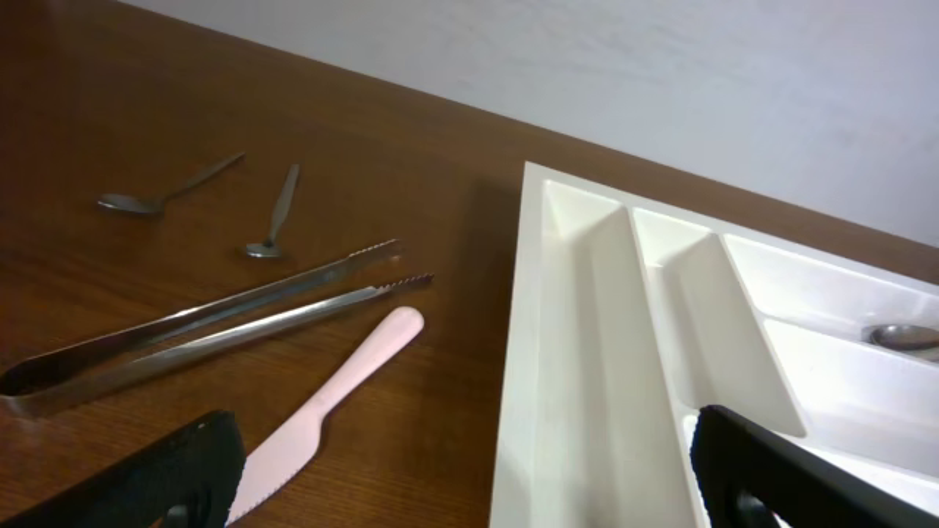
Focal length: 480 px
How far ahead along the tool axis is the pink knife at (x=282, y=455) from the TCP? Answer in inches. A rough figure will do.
Around 4 inches.
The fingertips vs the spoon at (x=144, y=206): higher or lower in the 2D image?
Lower.
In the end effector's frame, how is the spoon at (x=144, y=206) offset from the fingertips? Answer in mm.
225 millimeters left, 34 millimeters down, 238 millimeters forward.
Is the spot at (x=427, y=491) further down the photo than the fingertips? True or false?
True.
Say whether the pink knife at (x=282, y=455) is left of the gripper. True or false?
True.
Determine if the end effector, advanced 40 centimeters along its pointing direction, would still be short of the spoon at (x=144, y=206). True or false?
False.
